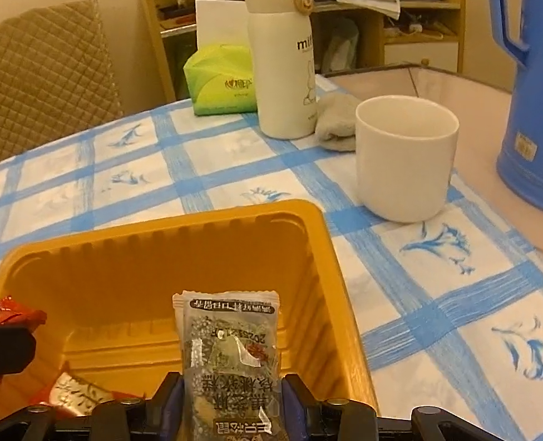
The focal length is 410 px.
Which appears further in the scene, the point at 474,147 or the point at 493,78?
the point at 493,78

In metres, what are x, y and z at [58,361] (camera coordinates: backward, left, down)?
(-0.247, 0.147, 0.094)

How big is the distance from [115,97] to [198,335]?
3.699 feet

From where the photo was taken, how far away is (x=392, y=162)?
0.989 feet

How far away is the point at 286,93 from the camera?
442 mm

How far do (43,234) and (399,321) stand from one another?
1.111 feet

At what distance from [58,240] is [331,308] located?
0.184 metres

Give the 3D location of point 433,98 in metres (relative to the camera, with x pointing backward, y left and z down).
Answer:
(-0.559, -0.236, -0.182)

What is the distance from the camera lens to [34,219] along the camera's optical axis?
40.3 cm

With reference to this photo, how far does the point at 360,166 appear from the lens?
0.333m

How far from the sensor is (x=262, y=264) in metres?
0.264

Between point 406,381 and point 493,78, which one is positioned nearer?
point 406,381

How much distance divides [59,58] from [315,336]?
3.715 ft

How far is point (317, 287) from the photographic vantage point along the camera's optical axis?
0.209m

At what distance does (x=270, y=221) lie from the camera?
25.5cm

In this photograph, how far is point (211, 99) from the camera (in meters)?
0.530

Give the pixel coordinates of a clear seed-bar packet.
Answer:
(228, 372)
